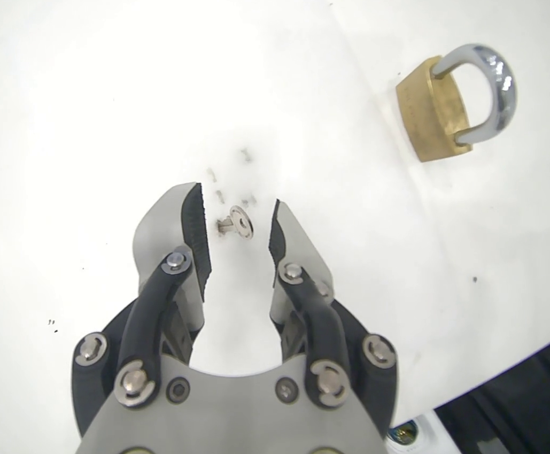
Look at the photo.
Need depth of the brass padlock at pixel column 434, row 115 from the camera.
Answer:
120 mm
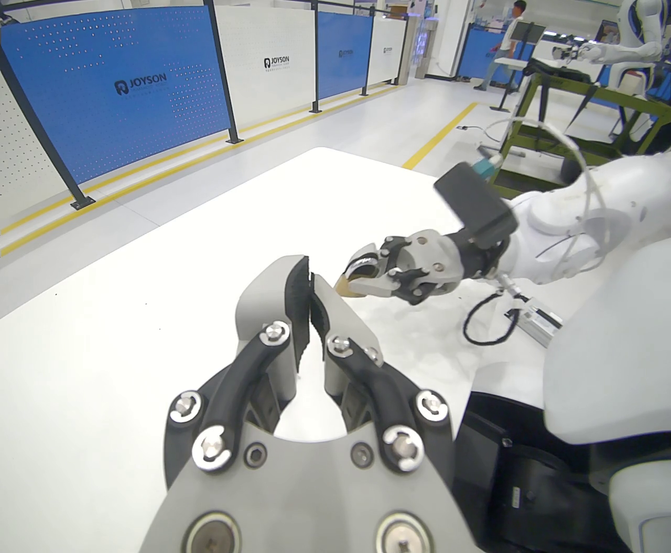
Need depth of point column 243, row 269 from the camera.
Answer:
421 mm
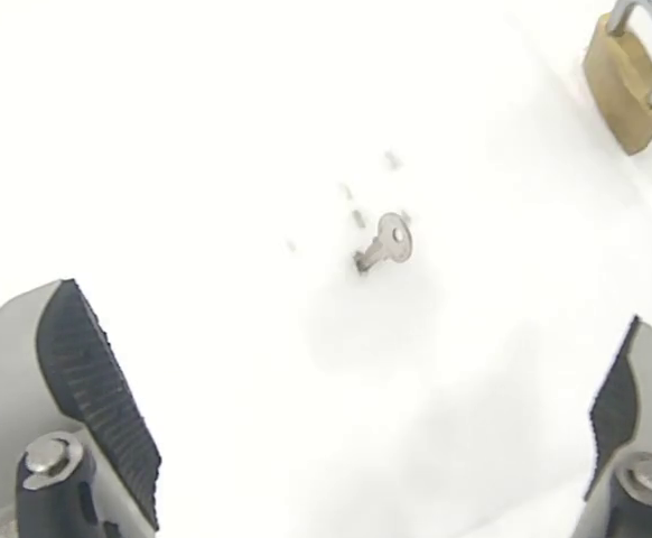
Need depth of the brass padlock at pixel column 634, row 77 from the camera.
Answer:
184 mm
